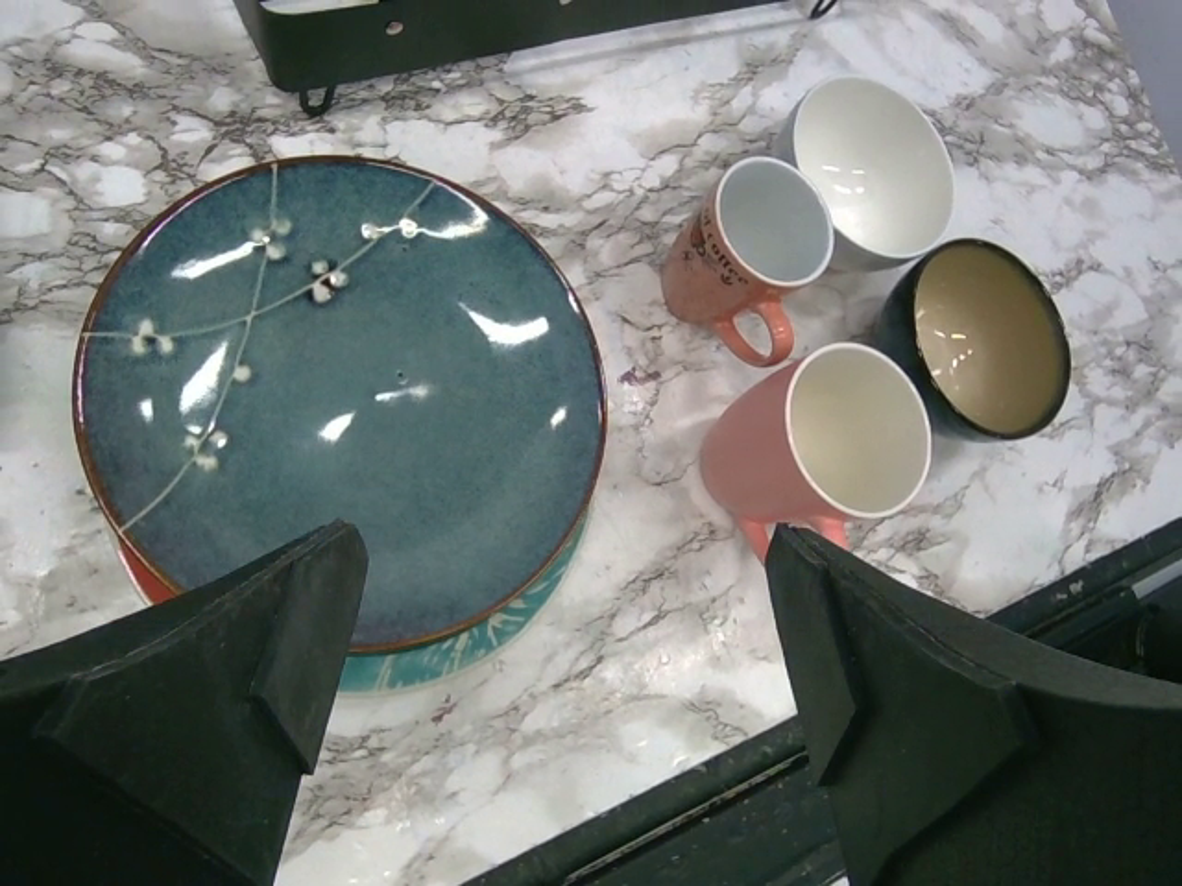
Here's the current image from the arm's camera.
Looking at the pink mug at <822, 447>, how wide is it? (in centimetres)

About 7.8cm.

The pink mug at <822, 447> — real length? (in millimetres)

About 110mm.

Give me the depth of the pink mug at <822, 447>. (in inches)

About 15.7in.

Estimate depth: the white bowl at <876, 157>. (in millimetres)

About 463mm.

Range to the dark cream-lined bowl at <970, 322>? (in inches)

About 18.2in.

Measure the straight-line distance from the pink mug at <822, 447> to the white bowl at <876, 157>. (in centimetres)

About 20.6cm.

